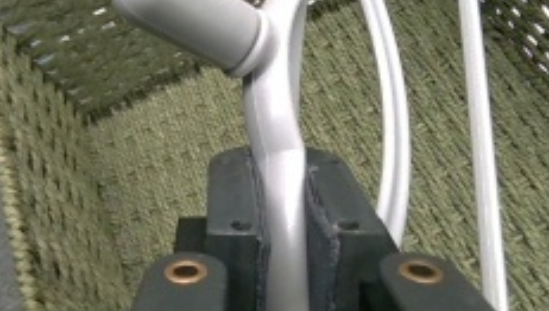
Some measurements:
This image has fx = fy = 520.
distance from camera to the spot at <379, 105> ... 30.4 cm
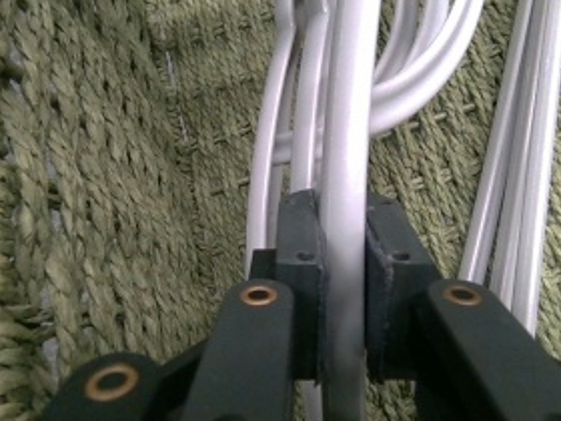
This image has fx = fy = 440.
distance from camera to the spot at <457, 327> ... 6.3 cm
